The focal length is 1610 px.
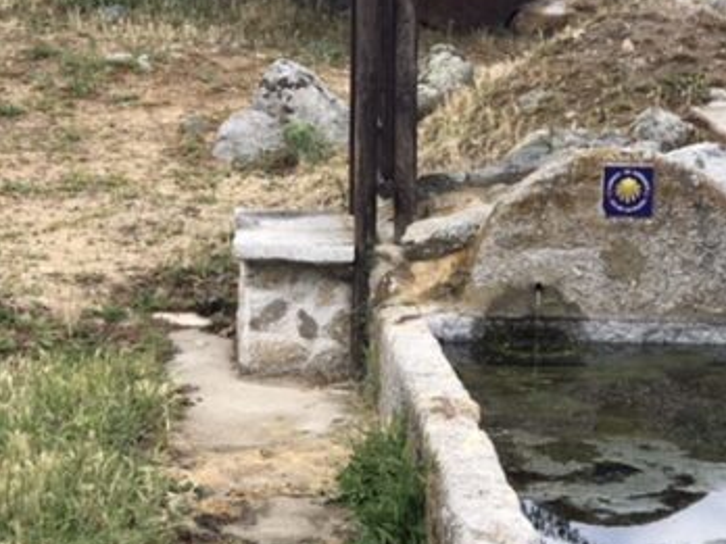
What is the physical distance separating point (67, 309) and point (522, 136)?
2.90 m

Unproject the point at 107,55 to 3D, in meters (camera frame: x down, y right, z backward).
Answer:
(-1.65, -1.94, -12.20)

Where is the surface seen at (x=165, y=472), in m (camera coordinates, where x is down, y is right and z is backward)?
(0.63, -0.62, -5.01)

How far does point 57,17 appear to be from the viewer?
13.2 m

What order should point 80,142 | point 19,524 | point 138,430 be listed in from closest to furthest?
point 19,524, point 138,430, point 80,142

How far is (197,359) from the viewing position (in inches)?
261

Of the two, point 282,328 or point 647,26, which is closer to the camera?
point 282,328

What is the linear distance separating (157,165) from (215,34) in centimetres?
311

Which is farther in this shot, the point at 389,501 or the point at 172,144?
the point at 172,144

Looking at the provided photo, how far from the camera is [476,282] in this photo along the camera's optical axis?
20.1 feet

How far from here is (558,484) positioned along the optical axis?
469 centimetres

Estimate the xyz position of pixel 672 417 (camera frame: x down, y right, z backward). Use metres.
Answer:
(0.48, 1.02, -5.27)

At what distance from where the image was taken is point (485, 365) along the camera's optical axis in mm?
5806

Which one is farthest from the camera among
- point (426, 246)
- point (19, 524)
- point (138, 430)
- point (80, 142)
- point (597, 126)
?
point (80, 142)

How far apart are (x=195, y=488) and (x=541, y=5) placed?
10.0 m

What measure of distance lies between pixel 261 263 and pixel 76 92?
5.30 metres

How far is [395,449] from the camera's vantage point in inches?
188

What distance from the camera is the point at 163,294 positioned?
24.7ft

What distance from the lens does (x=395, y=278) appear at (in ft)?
21.2

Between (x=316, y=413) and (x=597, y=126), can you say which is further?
(x=597, y=126)

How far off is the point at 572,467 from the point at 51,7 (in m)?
9.59

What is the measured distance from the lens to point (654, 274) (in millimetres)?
6123

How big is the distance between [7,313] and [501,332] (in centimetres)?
220
